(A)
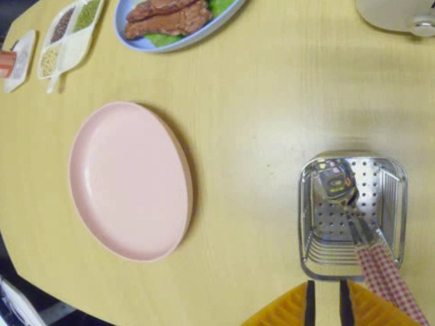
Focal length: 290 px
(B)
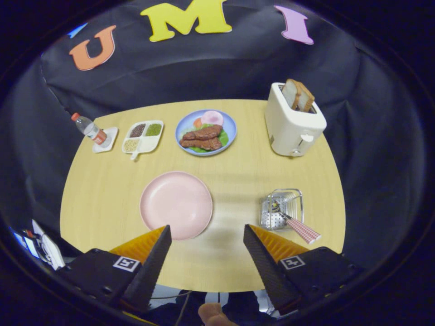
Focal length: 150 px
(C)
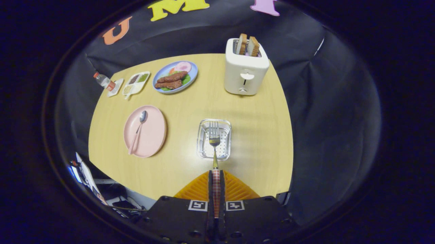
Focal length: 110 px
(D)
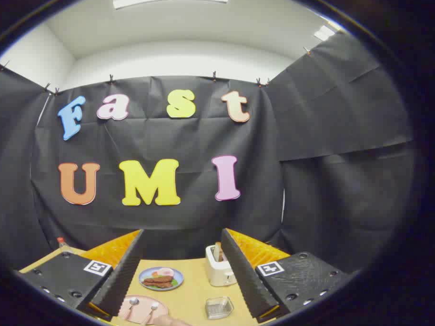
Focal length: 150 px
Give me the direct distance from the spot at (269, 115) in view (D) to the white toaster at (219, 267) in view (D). 115.3 centimeters
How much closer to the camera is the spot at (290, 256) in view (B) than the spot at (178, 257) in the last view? 68.7 centimeters
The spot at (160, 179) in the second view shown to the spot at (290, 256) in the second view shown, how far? 39.3 centimeters
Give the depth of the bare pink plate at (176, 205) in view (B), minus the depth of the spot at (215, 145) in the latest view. -61.5 centimeters
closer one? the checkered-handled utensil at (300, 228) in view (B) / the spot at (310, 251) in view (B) the spot at (310, 251) in view (B)
